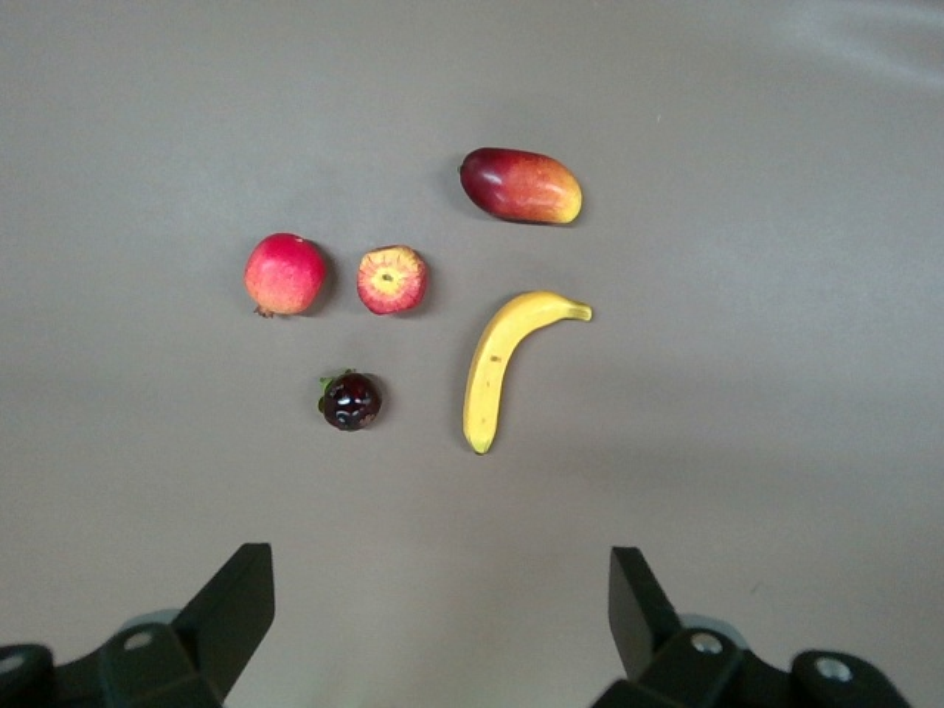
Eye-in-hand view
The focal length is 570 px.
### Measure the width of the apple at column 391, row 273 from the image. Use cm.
6.6 centimeters

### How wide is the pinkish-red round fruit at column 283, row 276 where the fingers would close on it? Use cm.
7.5 centimeters

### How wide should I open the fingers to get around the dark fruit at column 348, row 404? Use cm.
6.2 centimeters

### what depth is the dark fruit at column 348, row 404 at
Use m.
0.576 meters

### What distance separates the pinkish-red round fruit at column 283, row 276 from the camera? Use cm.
53.8 centimeters

